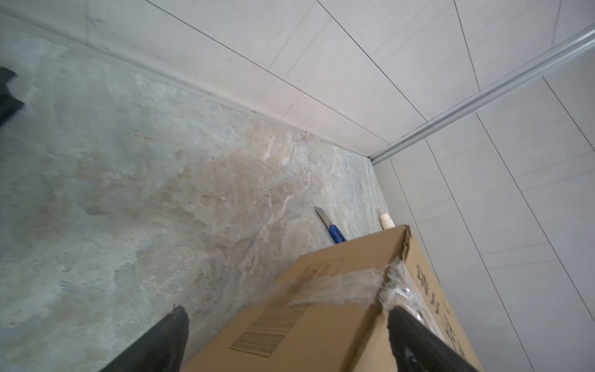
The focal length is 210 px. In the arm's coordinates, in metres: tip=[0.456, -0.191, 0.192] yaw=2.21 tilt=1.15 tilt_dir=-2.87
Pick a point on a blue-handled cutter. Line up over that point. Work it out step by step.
Blue-handled cutter: pixel (329, 225)
Where the gripper would land: (174, 330)
Gap right in the image ≈ 0.263 m
Gap up in the image ≈ 0.183 m
Image right, in the arm's axes = (cos(yaw), sin(yaw)) = (cos(2.21), sin(2.21)) = (-0.597, 0.803)
Image up, in the arm's axes = (-sin(yaw), cos(yaw)) = (-0.803, -0.597)
Move = gap right × image right + gap up × image up = 0.263 × (-0.597, 0.803) + 0.183 × (-0.803, -0.597) = (-0.304, 0.102) m
Goal = tip + move = (0.456, -0.191) + (-0.304, 0.102) = (0.152, -0.089) m
Distance to move = √((-0.304)² + 0.102²) = 0.321 m
Lined up to begin with (within 0.02 m)? 0.321 ≥ 0.02, so no
